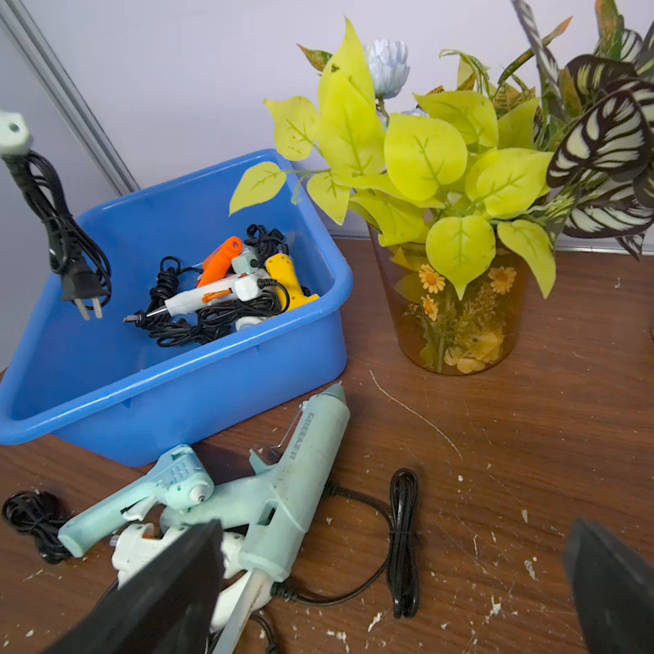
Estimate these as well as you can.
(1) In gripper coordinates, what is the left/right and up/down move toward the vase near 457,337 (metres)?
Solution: Move the gripper 0.069 metres to the right and 0.080 metres down.
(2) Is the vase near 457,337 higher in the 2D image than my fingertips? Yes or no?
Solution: Yes.
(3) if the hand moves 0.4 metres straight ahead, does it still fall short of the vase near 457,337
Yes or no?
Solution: no
